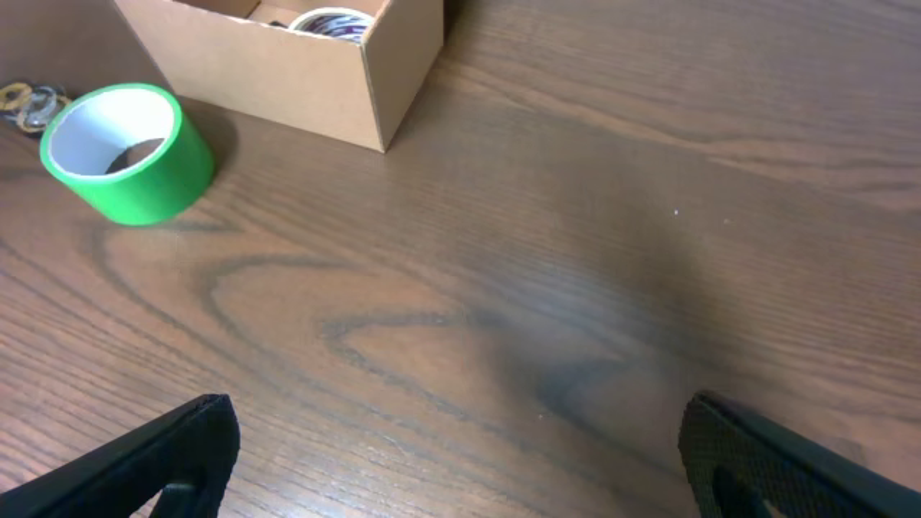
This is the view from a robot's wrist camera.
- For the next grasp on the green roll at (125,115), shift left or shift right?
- It's left for the green roll at (125,115).
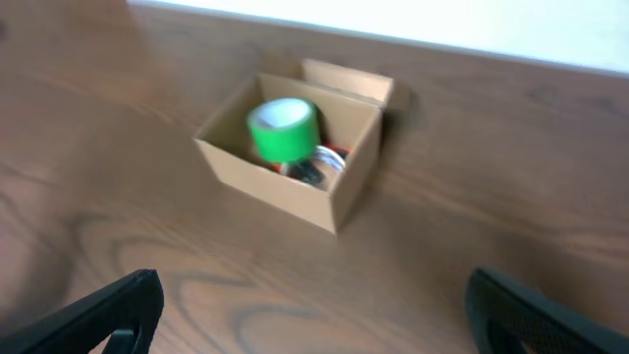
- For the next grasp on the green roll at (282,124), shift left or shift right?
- It's left for the green roll at (282,124).
